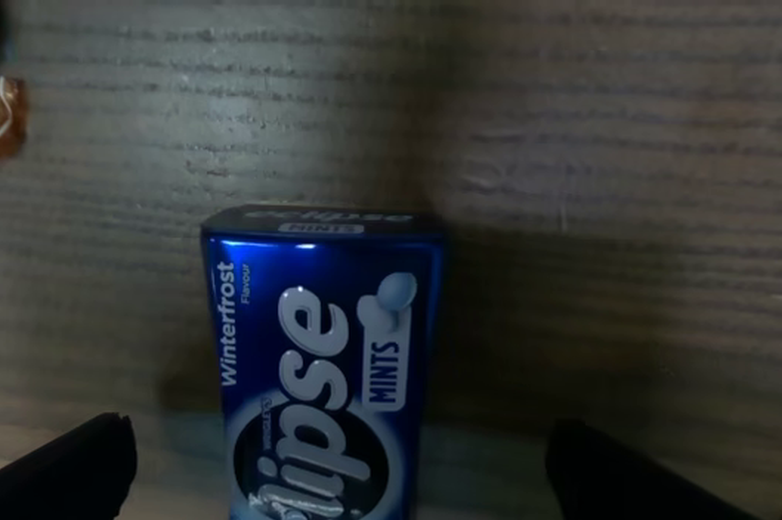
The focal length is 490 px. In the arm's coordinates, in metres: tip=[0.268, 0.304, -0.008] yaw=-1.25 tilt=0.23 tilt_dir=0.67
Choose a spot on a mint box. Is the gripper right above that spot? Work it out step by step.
Mint box: pixel (318, 368)
Spot straight below the gripper: (347, 419)
Gap right in the image: about -0.004 m
Gap up in the image: about 0.020 m
Image right, in the arm's axes = (cos(yaw), sin(yaw)) = (cos(-1.25), sin(-1.25)) = (0.315, -0.949)
Image up, in the arm's axes = (-sin(yaw), cos(yaw)) = (0.949, 0.315)
Move = gap right * image right + gap up * image up = -0.004 * (0.315, -0.949) + 0.020 * (0.949, 0.315) = (0.018, 0.010) m
Target = tip + move = (0.268, 0.304) + (0.018, 0.010) = (0.286, 0.314) m
Distance to move = sqrt(0.018^2 + 0.010^2) = 0.021 m
Lined up (within 0.02 m)? 0.021 >= 0.02, so no
